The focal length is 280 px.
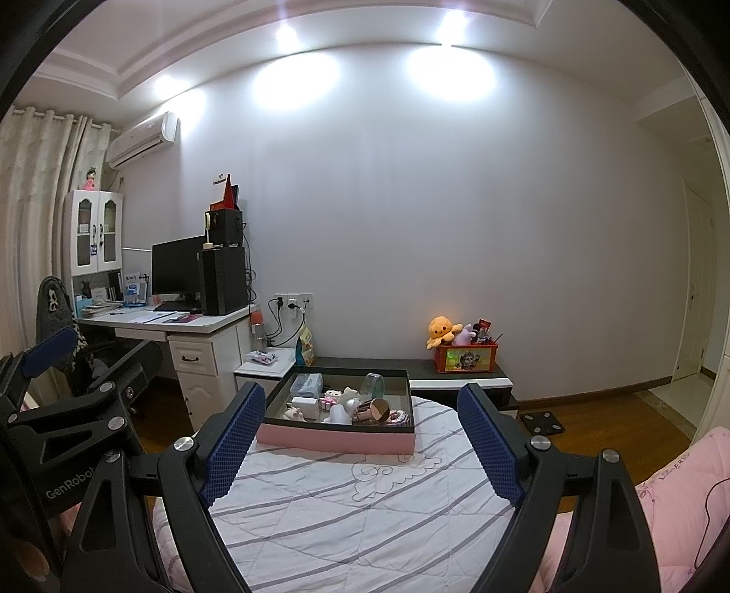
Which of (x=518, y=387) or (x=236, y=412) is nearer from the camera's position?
(x=236, y=412)

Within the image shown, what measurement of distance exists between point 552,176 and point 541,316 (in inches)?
35.40

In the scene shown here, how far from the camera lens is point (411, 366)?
151.2 centimetres

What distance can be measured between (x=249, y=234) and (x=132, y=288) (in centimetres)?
119.5

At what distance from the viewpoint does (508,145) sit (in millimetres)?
1310

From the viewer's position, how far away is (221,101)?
1.42 m

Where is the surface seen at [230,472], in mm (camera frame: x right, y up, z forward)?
(-46, -57, 81)

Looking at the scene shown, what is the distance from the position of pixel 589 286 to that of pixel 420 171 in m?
1.33

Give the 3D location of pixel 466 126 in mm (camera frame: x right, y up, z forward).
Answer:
(635, 1105, 1320)

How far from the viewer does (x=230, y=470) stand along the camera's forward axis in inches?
3.18

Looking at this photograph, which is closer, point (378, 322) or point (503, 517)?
point (503, 517)

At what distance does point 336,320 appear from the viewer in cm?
162.4

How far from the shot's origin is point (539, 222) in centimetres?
137.6

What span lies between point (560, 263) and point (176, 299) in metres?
2.55

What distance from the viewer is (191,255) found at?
1.49 m

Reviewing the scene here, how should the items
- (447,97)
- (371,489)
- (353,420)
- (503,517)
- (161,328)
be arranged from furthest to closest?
(447,97), (161,328), (353,420), (371,489), (503,517)

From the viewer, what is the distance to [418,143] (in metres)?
1.38

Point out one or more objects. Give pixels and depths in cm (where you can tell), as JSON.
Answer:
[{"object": "white box", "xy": [305, 406], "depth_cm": 51.1}, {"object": "striped white quilt", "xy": [365, 511], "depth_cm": 29.8}, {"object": "shallow tray", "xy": [333, 440], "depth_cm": 42.3}, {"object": "orange plush", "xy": [440, 331], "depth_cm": 141.5}, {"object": "low dark cabinet", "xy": [411, 365]}, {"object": "blue-grey tissue pack", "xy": [306, 384], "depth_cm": 56.8}]
